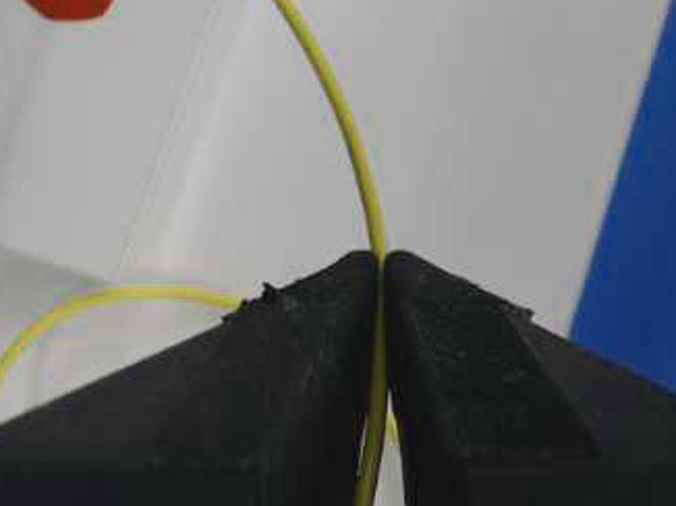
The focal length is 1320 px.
Ranking the spot at pixel (623, 341) and the spot at pixel (102, 256) by depth, the farther comes out as the spot at pixel (623, 341).
The depth of the spot at pixel (560, 48) is 27 cm.
The camera is separated from the spot at pixel (552, 27) by 27 cm.
